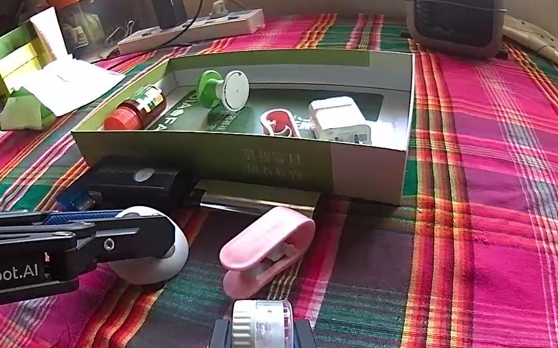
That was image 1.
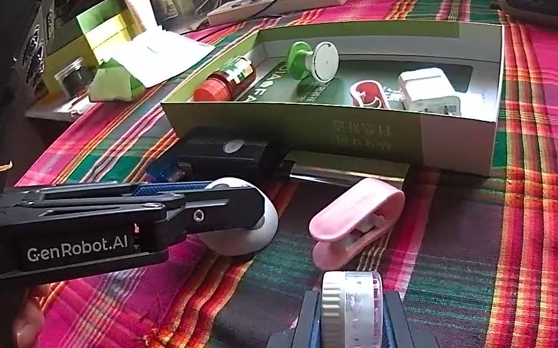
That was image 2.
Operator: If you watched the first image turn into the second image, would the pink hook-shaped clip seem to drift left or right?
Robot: Right
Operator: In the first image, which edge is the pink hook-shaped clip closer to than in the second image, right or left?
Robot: Left
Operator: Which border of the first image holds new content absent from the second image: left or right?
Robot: Right
